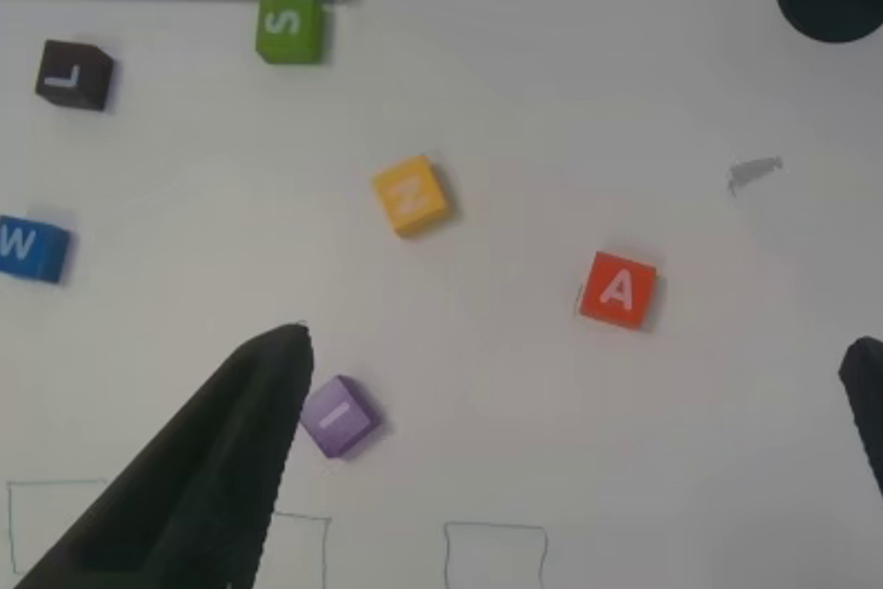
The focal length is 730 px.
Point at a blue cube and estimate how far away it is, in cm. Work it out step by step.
Location: (32, 243)
Endpoints: (22, 276), (35, 224)
Apparent size = √((35 − 22)² + (276 − 224)²) = 54 px
Actual size ≈ 2.8 cm
Depth = focal length × actual size / apparent size = 730 × 2.8 / 54 = 37.9 cm
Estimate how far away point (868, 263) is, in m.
0.35
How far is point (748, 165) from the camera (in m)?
0.36
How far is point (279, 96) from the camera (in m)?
0.38
